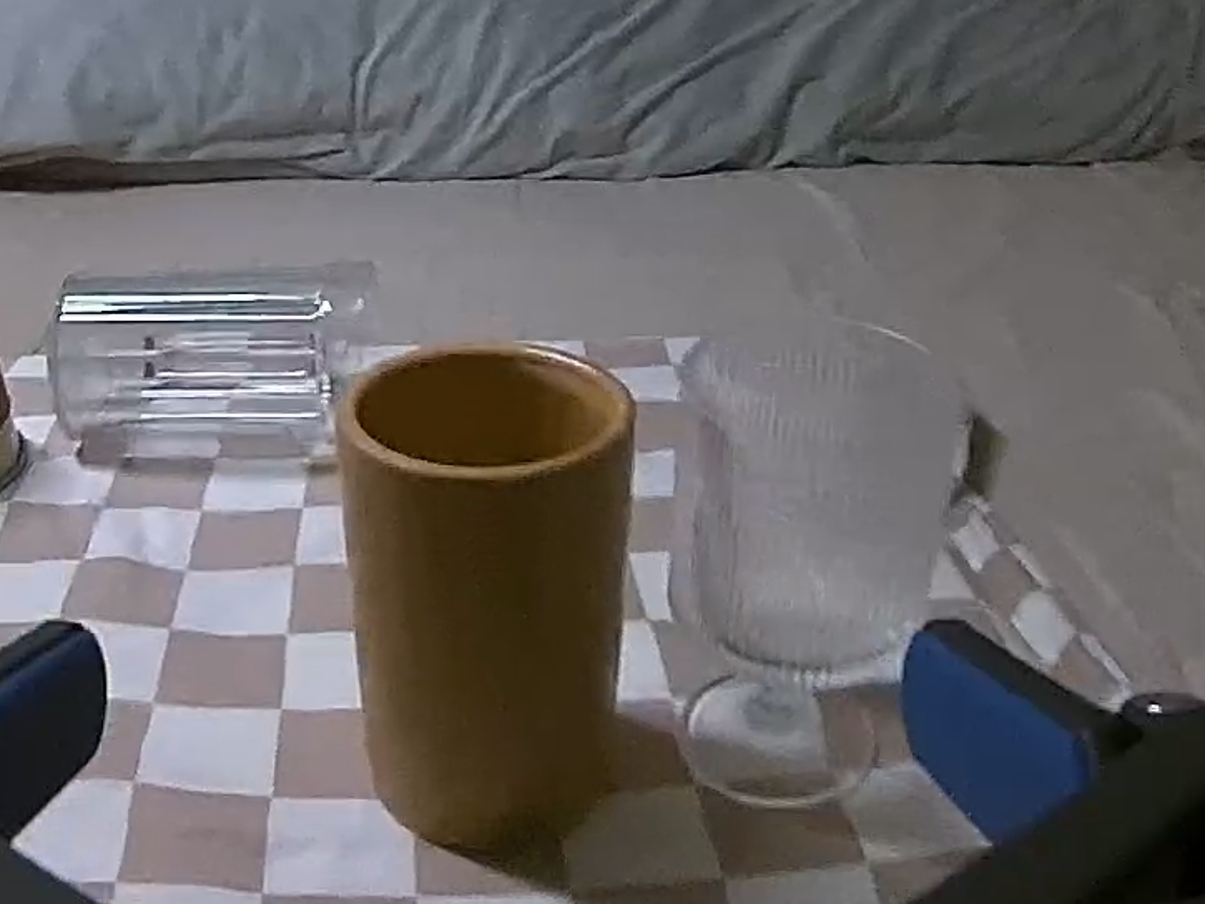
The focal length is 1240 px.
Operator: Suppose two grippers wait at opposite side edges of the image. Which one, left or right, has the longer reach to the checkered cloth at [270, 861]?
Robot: Right.
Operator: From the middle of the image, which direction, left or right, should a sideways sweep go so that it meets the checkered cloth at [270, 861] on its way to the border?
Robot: Left.
